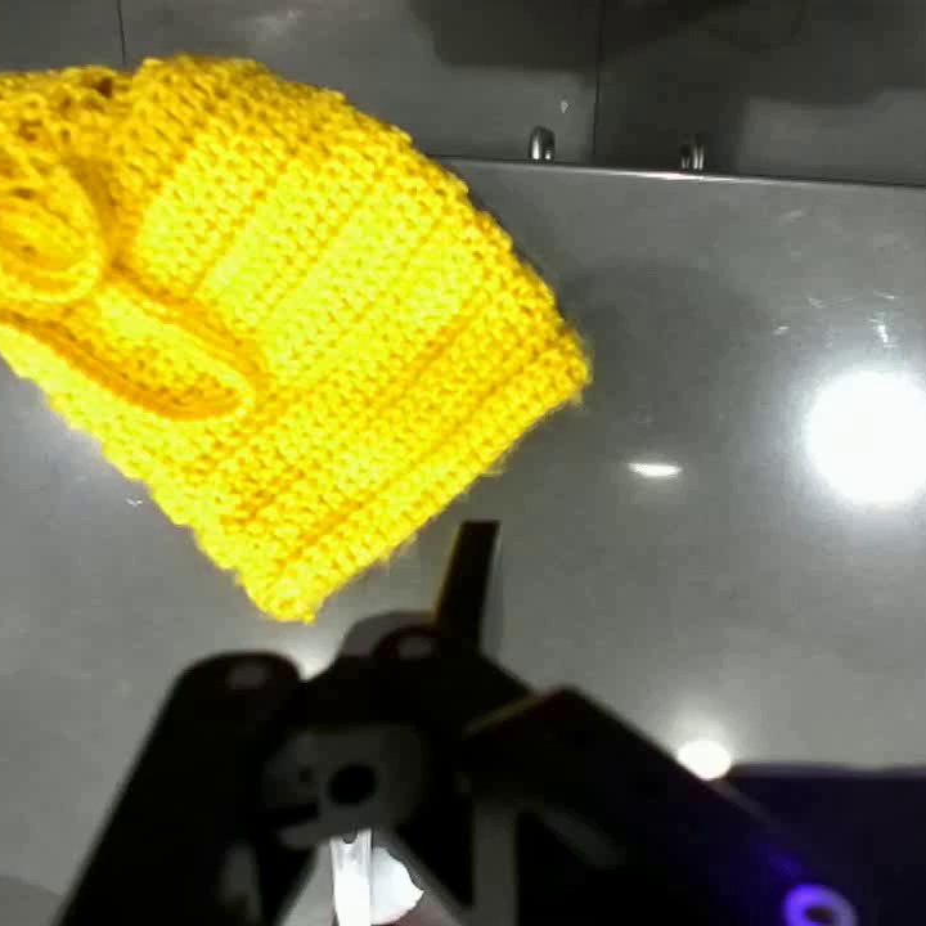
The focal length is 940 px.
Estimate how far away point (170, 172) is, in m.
0.311
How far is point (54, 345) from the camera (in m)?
0.333
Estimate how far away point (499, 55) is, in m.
1.189
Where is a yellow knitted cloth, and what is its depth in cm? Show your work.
Location: (277, 309)
Endpoints: (74, 427), (338, 95)
Span in the image = √((338 - 74)² + (427 - 95)²) = 424 px
Actual span ≈ 15.9 cm
Distance = focal length · actual span / span in the image = 940 · 15.9 / 424 = 35.2 cm
